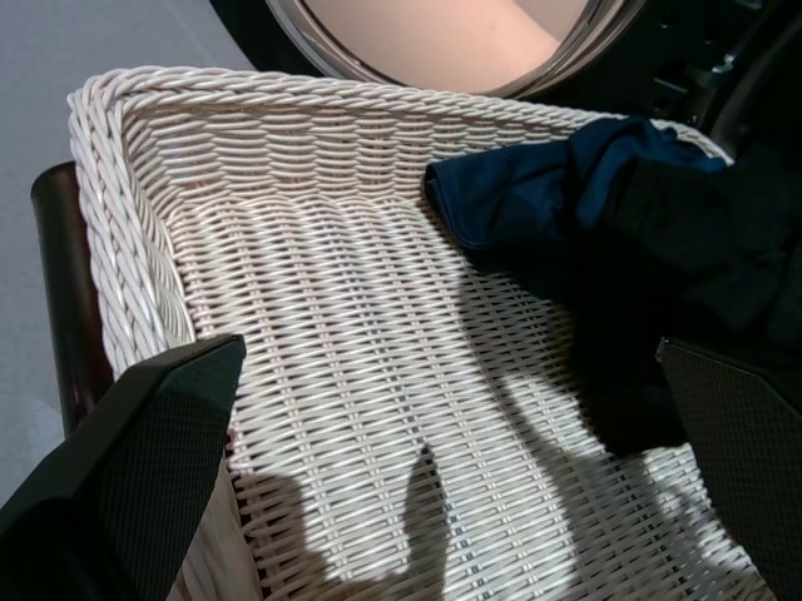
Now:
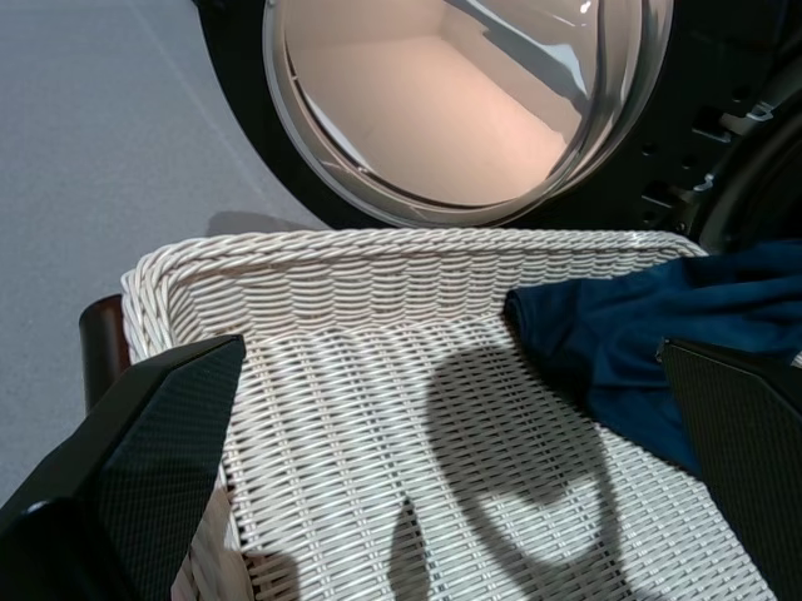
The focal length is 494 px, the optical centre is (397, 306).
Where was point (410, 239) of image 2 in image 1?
[399, 96]
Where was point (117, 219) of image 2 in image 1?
hidden
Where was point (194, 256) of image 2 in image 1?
[153, 83]
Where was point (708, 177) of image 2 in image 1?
[728, 58]
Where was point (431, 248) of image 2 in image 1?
[422, 109]
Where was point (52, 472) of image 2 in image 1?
on the gripper
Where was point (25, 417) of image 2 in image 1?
[1, 318]
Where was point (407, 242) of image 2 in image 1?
[396, 98]
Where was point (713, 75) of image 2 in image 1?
out of view
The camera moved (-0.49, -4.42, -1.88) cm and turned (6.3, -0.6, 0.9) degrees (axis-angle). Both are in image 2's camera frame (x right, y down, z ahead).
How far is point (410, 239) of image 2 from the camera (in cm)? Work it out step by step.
Same point in image 1: (399, 96)
Lens distortion: small
Corrected for the turn = (399, 96) rotated by (-6.3, 0.6, -0.9) degrees = (401, 157)
Shift in y = 157 − 239 = -82 px
Pixels from centre = 157 − 306 = -149 px
Depth = (focal length × move down − pixels from centre × move ahead) / shift = (494 × (-4.42) − (-149) × (-1.88)) / (-82) = (-2183.48 − 280.12) / (-82) = -2463.6 / (-82) = 30.0 cm
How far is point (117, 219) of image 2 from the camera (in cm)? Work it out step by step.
Same point in image 1: hidden, so can't triangulate
Depth ≈ 67.6 cm
